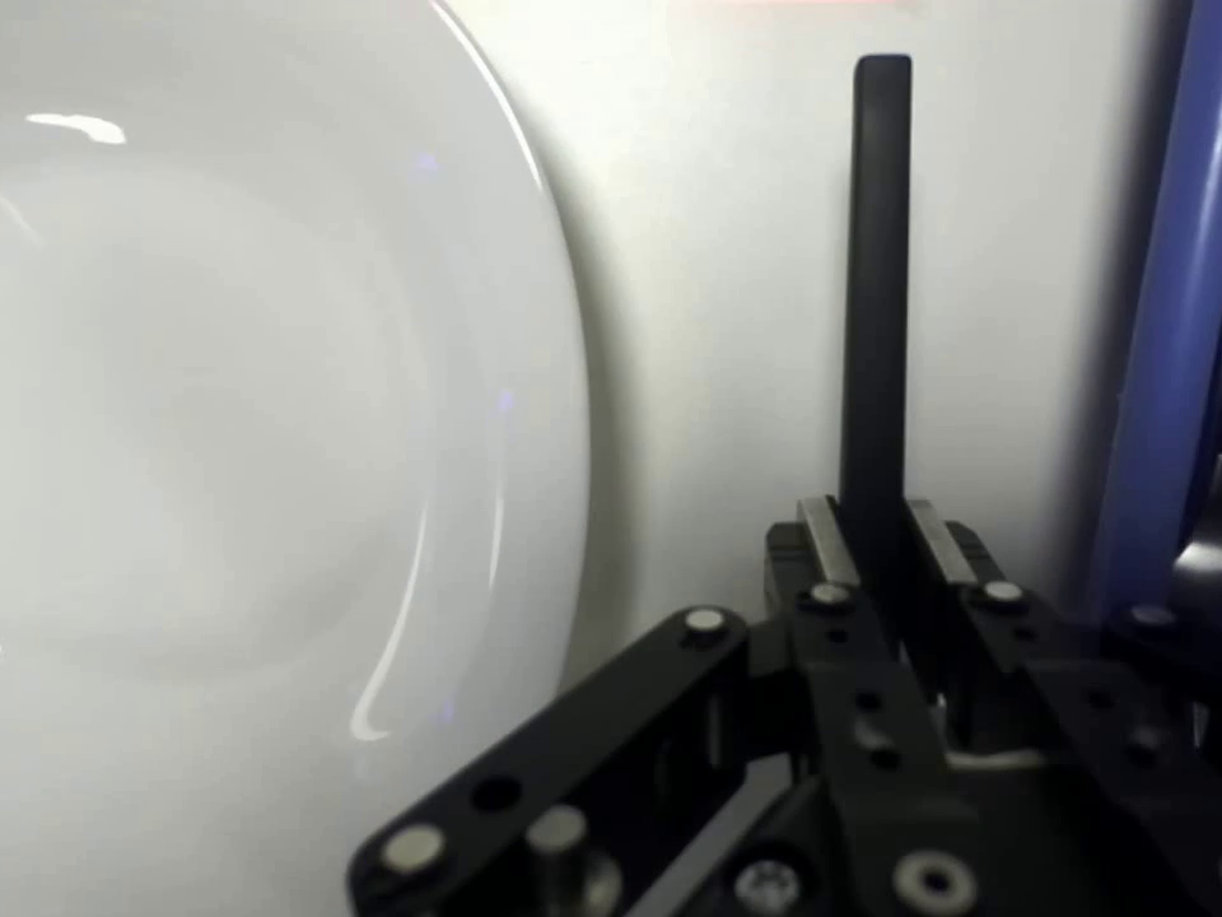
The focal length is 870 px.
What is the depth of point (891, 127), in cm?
16.2
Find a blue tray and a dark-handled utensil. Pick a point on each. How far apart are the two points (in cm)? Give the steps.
Blue tray: at (1183, 293), depth: about 14.7 cm
Dark-handled utensil: at (880, 280), depth: about 16.5 cm
Difference across the image: about 4.8 cm
Depth difference = 16.5 - 14.7 = 1.8 cm
Distance = sqrt(difference across the image^2 + depth difference^2) = sqrt(4.8^2 + 1.8^2) = 5.1 cm
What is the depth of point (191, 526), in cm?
20.2
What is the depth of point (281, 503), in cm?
20.0
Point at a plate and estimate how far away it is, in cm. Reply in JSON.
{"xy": [191, 422], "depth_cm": 19.8}
